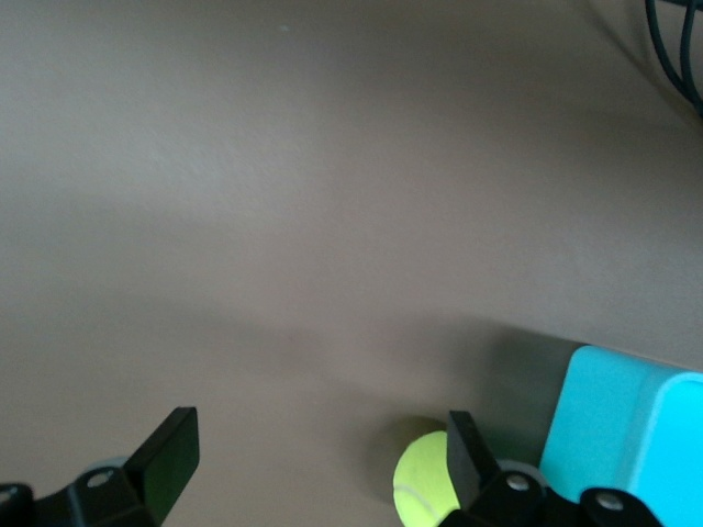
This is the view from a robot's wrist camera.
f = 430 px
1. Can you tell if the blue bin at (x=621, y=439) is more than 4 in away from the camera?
Yes.
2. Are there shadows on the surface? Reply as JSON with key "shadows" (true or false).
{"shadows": true}
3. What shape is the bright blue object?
It is boxy with rounded corners.
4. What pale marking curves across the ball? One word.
Line
